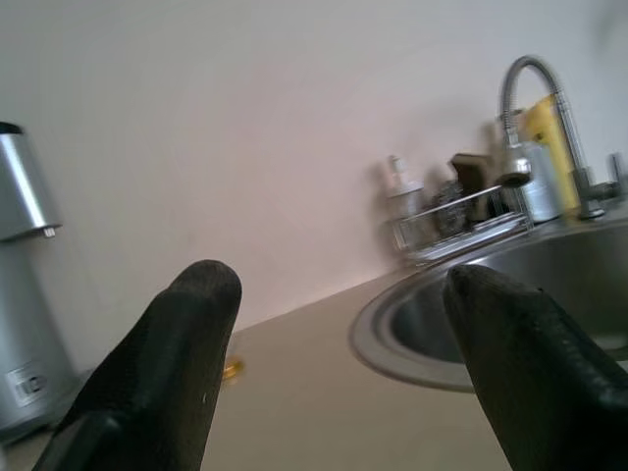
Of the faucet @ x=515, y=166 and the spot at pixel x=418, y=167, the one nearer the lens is the faucet @ x=515, y=166.
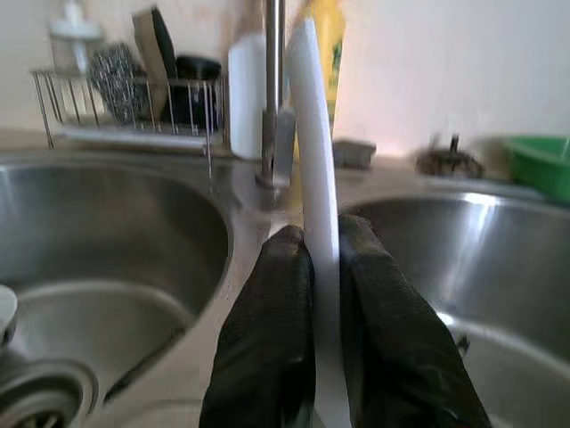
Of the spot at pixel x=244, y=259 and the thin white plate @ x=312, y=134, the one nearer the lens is the thin white plate @ x=312, y=134.
